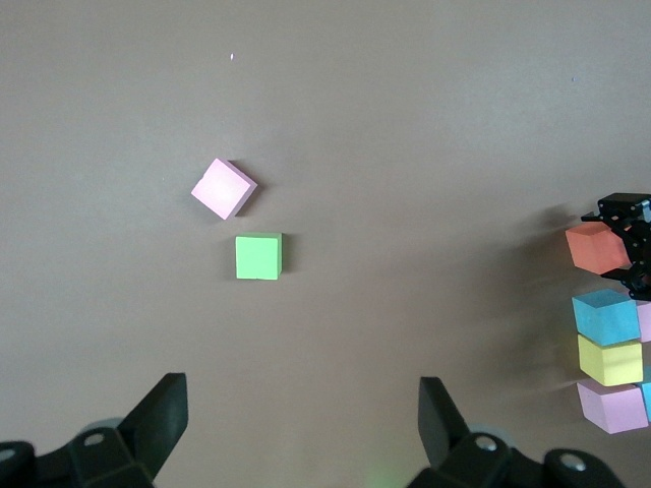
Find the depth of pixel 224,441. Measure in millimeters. Around 670 millimeters
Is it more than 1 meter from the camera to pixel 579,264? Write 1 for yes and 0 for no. 0
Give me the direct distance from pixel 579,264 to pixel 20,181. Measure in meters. Around 0.859 meters
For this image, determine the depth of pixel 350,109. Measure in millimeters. Around 584 millimeters
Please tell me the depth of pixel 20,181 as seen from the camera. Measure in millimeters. Around 596 millimeters
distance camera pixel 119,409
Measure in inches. Around 25.9 inches
